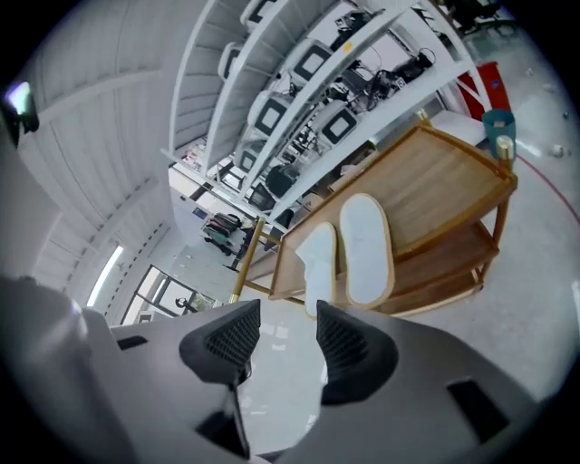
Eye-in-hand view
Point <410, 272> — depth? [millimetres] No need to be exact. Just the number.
309

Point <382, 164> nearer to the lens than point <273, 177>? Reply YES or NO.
YES

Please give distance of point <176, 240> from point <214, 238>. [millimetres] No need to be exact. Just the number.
1117

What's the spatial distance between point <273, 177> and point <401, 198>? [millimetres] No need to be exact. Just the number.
1243

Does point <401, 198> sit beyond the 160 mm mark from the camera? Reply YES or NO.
YES

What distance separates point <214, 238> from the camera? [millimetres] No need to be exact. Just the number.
3812

